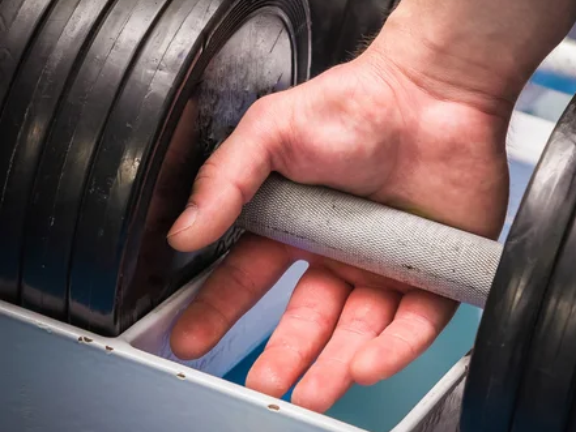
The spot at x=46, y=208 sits 76.9 centimetres from the camera.
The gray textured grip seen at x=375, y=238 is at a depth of 80.2 centimetres.
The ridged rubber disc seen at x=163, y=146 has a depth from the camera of 77.3 centimetres.
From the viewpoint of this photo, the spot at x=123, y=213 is 75.8 centimetres away.
